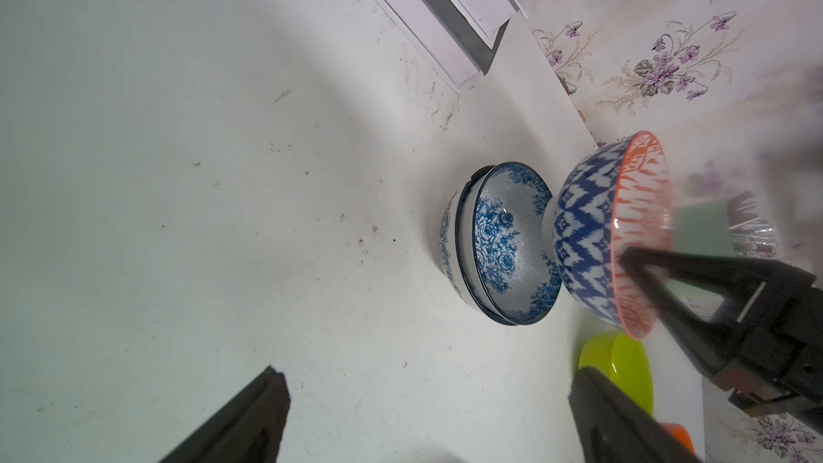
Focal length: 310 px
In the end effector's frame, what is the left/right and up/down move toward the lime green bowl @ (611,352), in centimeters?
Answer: 19.5 centimetres to the right; 19.3 centimetres down
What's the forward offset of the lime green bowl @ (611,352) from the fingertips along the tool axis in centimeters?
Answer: 16.9 centimetres
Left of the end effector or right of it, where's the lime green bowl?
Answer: Right
